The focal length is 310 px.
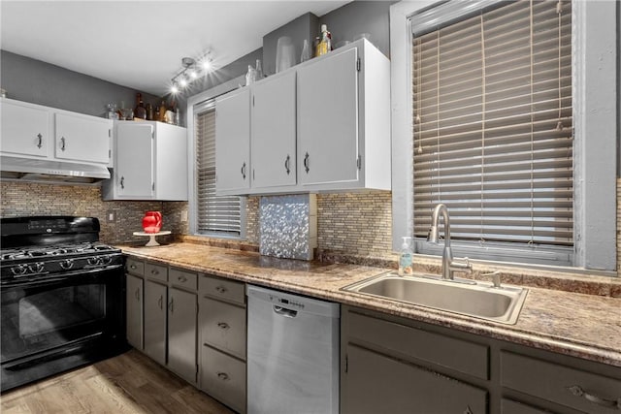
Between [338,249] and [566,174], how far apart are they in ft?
4.55

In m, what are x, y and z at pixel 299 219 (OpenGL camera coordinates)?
(-0.09, -0.10, -2.38)

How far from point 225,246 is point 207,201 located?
2.26 feet

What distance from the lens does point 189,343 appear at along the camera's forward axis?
7.34 ft

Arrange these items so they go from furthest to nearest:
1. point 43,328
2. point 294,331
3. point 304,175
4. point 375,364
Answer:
1. point 43,328
2. point 304,175
3. point 294,331
4. point 375,364

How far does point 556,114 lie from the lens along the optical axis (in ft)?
5.12

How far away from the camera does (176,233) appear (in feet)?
12.3

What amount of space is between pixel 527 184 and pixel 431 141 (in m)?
0.58

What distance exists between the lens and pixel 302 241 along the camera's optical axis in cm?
238

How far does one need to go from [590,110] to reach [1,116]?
401 centimetres

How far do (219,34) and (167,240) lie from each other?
238 centimetres

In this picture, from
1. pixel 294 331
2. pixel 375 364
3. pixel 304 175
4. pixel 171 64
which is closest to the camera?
pixel 375 364

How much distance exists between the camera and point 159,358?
2512 millimetres

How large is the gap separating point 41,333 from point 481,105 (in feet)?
11.5

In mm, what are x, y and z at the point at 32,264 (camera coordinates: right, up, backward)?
(-2113, -435, -2369)

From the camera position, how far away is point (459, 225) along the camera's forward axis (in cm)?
185

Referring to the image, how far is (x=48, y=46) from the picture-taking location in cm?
280

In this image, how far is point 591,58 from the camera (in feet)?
4.65

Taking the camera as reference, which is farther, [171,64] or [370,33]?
[171,64]

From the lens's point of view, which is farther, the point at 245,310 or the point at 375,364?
the point at 245,310

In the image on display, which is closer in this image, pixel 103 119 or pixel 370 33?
pixel 370 33

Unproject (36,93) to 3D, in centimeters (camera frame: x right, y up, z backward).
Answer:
(-267, 111, -304)

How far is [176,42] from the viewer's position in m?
2.73
